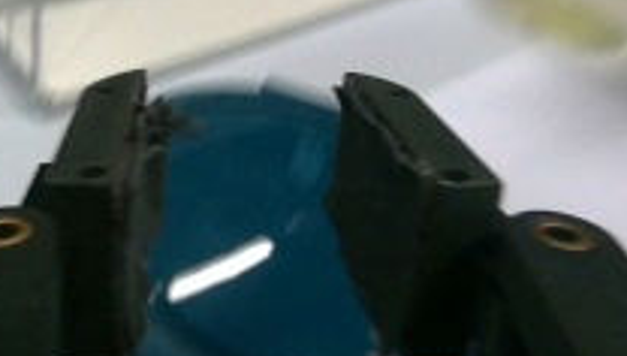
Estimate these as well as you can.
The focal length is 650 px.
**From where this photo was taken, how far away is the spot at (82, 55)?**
Its depth is about 0.336 m.

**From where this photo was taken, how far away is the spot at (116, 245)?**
Its depth is about 0.075 m.

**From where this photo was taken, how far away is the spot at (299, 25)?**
Its depth is about 0.429 m.

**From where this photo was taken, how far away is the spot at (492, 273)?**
Its depth is about 0.076 m.

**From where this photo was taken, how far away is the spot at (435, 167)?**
Its depth is about 0.081 m.

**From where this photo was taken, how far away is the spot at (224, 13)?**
Its depth is about 0.405 m.

